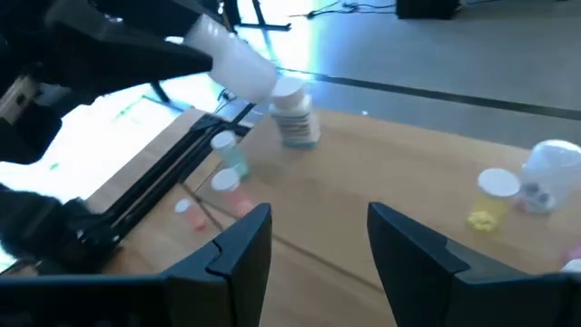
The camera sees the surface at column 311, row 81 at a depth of 2.24 metres.
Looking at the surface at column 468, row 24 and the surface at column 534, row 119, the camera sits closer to the surface at column 534, row 119.
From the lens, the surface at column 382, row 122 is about 0.38 metres away.
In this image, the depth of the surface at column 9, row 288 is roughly 0.03 metres.
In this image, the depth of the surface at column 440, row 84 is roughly 1.88 metres.
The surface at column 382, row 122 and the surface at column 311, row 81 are 1.95 metres apart.
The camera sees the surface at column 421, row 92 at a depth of 1.87 metres.
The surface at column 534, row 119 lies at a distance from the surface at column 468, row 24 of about 1.12 metres.
